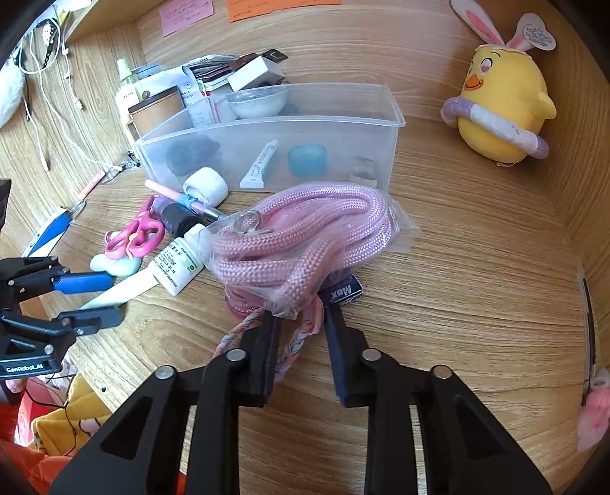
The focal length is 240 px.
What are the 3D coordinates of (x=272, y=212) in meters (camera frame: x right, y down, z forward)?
(-0.018, -0.026, 0.147)

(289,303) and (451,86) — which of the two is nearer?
(289,303)

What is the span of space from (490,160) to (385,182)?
21.7cm

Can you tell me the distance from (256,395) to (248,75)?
16.09 inches

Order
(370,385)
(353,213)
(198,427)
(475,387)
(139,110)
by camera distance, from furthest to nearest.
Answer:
(139,110)
(353,213)
(475,387)
(370,385)
(198,427)

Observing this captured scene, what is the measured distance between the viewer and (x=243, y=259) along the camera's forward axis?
0.115 meters

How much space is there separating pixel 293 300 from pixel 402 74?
1.313ft

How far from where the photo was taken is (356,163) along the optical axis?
16.5 cm

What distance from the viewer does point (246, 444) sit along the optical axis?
0.086 meters

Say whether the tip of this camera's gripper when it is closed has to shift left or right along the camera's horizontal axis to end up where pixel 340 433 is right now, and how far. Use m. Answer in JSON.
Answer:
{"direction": "right", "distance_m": 0.018}

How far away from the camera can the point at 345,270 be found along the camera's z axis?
132 mm

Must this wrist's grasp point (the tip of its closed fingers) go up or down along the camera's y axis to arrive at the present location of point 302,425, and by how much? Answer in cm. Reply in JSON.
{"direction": "down", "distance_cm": 4.7}

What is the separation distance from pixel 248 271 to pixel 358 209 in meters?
0.082

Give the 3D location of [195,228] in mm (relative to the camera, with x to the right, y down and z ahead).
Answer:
(-74, -18, 155)

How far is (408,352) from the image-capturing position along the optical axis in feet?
0.359

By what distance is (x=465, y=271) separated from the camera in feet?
0.442

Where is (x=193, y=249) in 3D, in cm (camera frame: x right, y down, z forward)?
(-7.1, -0.2, 14.7)

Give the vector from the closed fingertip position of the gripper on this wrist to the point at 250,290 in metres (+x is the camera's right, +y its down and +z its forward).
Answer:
(-0.025, -0.019, -0.020)

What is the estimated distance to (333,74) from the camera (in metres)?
0.319

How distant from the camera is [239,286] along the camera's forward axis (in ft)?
0.354

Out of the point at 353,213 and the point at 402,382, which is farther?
the point at 353,213

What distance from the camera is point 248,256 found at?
0.115 meters

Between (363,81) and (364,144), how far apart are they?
27.5cm

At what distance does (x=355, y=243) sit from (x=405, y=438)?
101 mm

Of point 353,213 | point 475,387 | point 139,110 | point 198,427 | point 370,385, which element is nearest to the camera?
point 198,427

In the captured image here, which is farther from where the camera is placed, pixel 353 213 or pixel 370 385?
pixel 353 213

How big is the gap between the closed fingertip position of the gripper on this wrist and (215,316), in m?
0.055
